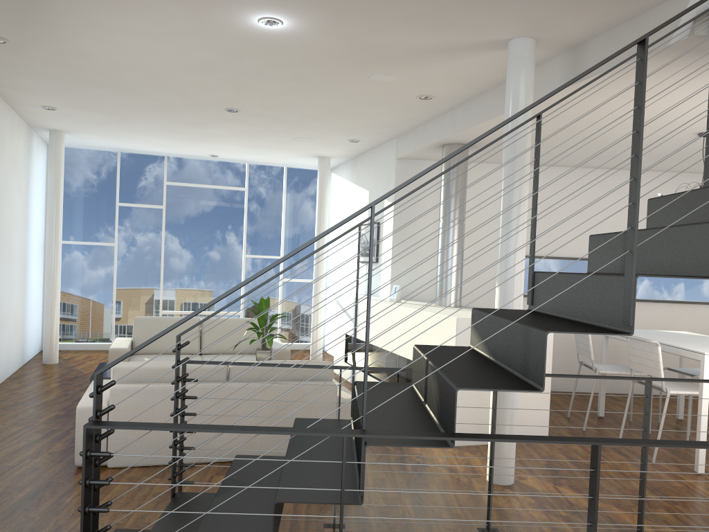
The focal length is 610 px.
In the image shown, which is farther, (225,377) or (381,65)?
(381,65)

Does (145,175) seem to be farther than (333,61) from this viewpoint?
Yes

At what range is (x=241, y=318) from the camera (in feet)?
20.6

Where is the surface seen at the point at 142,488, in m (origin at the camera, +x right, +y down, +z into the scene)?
(-1.06, 1.03, 3.07)

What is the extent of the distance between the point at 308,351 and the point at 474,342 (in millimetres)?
5646

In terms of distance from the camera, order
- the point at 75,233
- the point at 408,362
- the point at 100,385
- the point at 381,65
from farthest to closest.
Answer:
1. the point at 75,233
2. the point at 408,362
3. the point at 381,65
4. the point at 100,385

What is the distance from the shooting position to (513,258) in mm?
3295

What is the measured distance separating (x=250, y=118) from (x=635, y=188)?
13.8 ft

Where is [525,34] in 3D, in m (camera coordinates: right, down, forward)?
(0.90, -1.30, 3.22)

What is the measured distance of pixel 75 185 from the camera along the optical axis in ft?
24.0

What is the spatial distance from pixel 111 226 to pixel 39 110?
2198 mm

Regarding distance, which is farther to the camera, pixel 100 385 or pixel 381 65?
pixel 381 65

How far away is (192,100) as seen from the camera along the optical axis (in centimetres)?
485

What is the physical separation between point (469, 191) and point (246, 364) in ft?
12.7

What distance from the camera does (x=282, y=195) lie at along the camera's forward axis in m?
8.09

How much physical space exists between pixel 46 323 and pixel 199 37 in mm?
4092

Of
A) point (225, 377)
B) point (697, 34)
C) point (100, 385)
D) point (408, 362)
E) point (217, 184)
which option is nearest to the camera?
point (100, 385)

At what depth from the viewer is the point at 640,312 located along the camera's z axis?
238 inches

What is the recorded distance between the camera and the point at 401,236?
5.95 m

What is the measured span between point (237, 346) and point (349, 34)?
3.59m

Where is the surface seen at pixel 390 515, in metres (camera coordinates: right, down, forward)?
(0.17, 1.09, 2.87)

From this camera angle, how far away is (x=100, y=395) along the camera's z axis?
170 cm

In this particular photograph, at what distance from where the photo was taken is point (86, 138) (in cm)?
668
